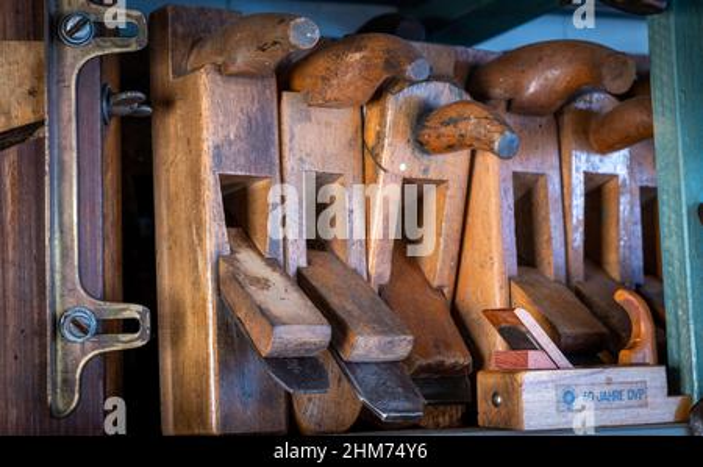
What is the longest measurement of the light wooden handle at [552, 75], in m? My estimate is 0.10 metres.
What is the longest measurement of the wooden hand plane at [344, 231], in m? My estimate is 0.22 metres.
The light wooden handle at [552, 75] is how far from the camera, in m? Looks like 1.26 metres.
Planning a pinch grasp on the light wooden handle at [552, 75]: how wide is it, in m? Somewhere near 0.04 metres.
